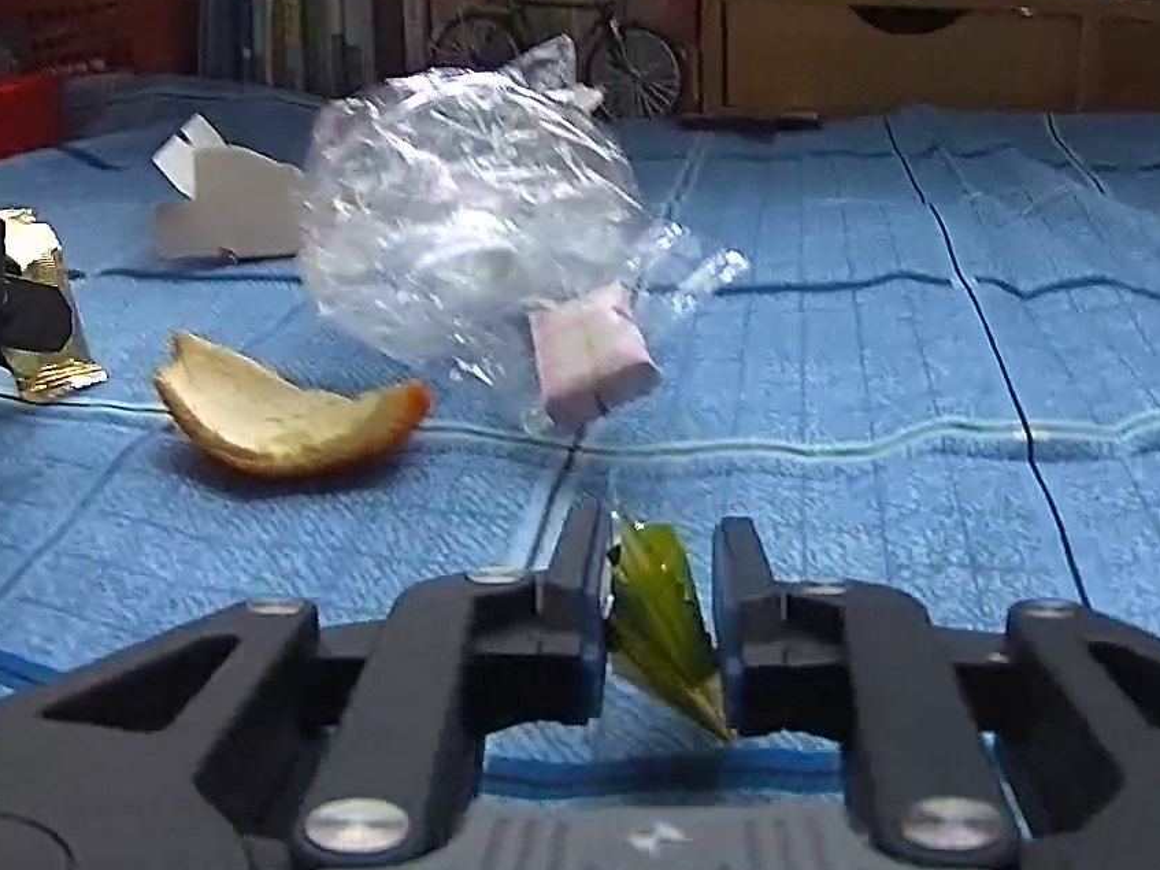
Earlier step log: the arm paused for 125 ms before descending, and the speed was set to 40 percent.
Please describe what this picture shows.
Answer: A dark two-fingered gripper is positioned over a blue checked cloth on which several items are scattered, including a crumpled clear plastic bag, a curved piece of peel or crust, a pink block-like item and a shiny green item.
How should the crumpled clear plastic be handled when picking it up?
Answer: Pinch a loose fold firmly.
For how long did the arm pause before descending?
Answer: 125 ms
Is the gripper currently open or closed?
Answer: The gripper is open.
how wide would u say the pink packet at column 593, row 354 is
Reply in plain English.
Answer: The physical width of the pink packet at column 593, row 354 comes out to 1.0 in.
